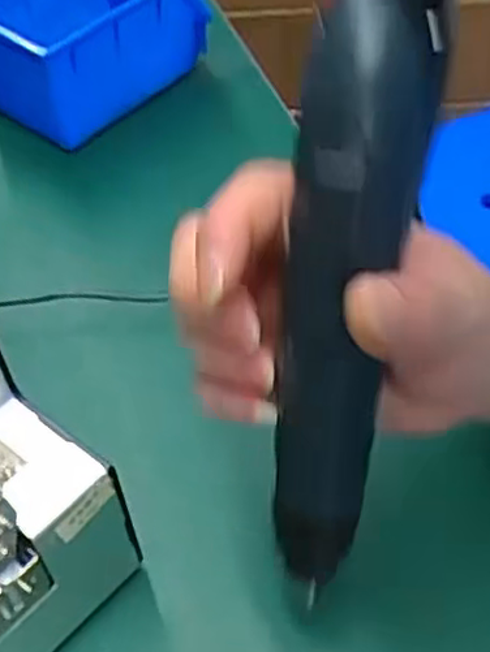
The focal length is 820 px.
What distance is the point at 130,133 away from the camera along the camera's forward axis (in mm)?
575

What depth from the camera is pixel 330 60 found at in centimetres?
23.6

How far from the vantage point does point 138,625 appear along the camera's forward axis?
1.082 feet

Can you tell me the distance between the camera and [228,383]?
0.28 m

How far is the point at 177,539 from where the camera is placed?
35.9cm

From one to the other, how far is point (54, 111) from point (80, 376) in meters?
0.20

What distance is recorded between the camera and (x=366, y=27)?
230 millimetres

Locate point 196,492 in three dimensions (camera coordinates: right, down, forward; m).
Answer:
(-0.023, 0.078, 0.377)

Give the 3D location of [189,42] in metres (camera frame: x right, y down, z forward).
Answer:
(-0.038, -0.182, 0.587)

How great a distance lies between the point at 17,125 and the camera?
1.904 feet

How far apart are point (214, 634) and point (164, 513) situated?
6.8 centimetres

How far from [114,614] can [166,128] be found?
0.36m

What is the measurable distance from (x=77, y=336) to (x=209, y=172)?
189mm

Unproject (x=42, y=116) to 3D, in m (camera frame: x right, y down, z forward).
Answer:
(-0.130, -0.130, 0.552)

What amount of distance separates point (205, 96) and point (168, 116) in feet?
0.11

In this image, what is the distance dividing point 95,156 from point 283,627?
34.8cm

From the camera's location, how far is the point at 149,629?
0.33m

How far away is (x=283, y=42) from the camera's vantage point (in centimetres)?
123.9
